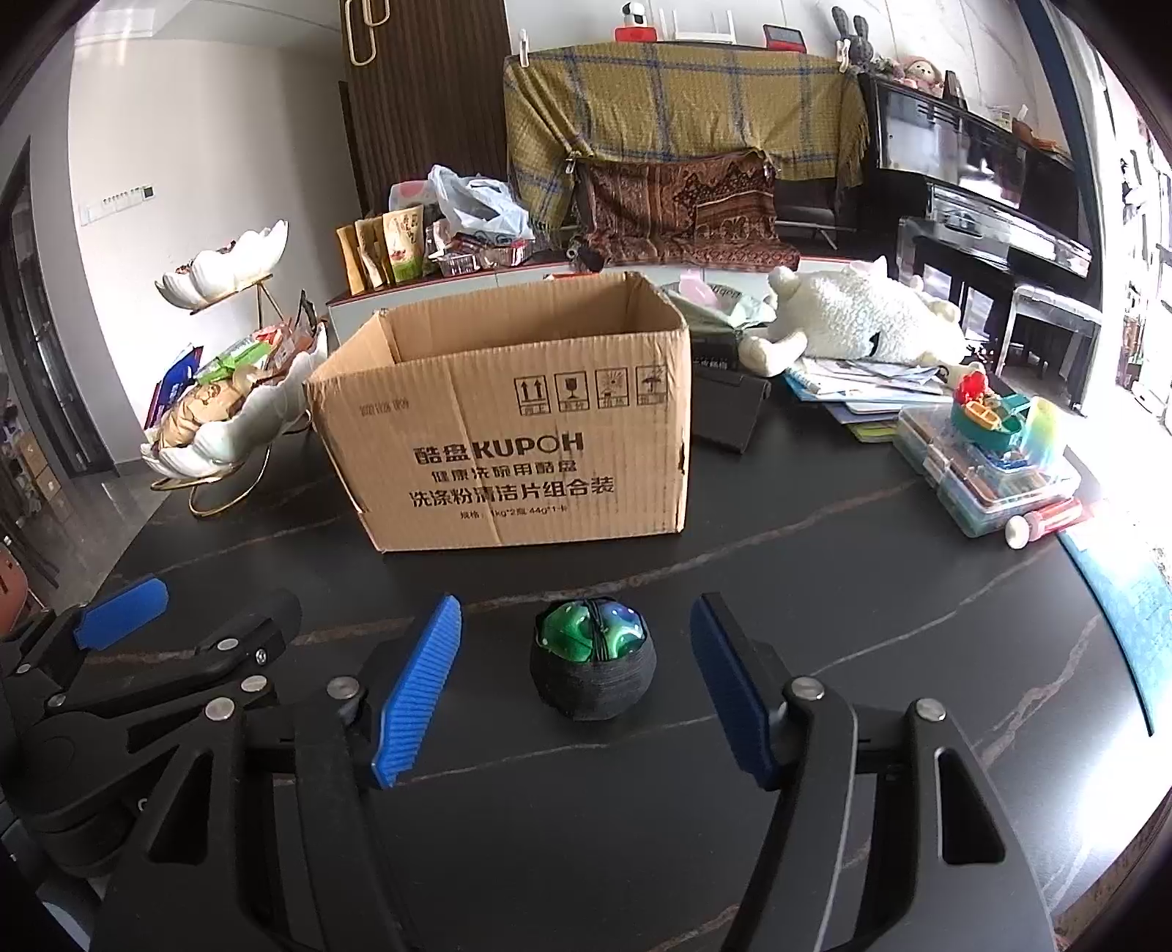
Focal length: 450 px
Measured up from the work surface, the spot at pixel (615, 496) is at 4.4 cm.
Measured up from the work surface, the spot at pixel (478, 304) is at 14.2 cm.
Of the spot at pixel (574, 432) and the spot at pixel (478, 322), the spot at pixel (574, 432) is lower.
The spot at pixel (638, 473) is 6.1 cm above the work surface.
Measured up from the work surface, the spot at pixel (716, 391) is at 3.4 cm.
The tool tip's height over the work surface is 12.6 cm.
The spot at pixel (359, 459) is 9.4 cm above the work surface.
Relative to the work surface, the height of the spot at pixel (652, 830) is 0.0 cm.
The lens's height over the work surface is 23.4 cm.
